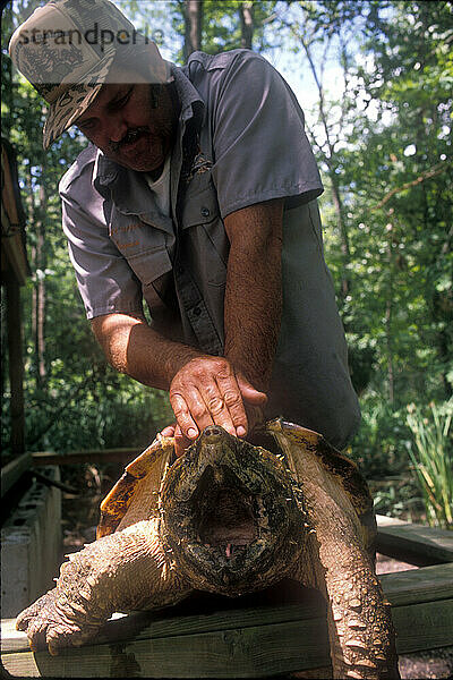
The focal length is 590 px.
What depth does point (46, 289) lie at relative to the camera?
7.75m

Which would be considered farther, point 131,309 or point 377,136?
point 377,136

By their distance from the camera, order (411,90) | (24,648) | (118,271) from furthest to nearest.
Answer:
1. (411,90)
2. (118,271)
3. (24,648)

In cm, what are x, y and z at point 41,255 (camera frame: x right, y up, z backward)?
(-214, 97, -678)

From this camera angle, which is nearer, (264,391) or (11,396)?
(264,391)

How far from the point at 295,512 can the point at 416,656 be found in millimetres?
2747

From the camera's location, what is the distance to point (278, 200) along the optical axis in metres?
1.60

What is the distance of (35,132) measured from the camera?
216 inches

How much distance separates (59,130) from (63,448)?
5145 mm

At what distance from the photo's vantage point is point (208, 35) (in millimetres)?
7641

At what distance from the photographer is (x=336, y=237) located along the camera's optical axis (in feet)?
28.0

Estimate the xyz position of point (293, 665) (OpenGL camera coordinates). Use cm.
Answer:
(15, -74, -134)

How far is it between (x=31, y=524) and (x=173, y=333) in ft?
6.33

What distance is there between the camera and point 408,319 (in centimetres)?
785

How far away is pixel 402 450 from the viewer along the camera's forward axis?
6.60 meters

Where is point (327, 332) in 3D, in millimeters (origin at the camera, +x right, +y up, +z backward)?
(325, 24, -1881)

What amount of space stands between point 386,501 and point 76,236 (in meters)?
4.64

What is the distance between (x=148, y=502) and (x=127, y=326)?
0.55 m

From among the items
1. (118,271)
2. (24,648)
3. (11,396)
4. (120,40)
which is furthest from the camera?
(11,396)

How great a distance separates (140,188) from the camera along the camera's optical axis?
1.83 metres

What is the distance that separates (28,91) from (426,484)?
17.3ft

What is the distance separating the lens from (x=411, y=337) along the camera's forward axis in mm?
8562

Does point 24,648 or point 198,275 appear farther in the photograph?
point 198,275
